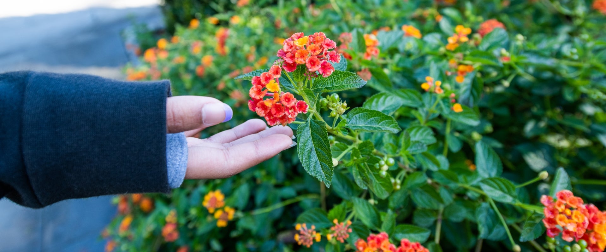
The green leaf seen at <315, 150> — depth, in cm? No need to be exact. Write numbers in words.
thirty-one centimetres
How far off is the gray cuff seen at <176, 158> from whoever took this picture, in cm? No need to be exact. Write numbers in words.
thirty-three centimetres
How far does the green leaf seen at <315, 150> extend at its longest, in cm? No need to be exact. Write numbers in words.
six centimetres
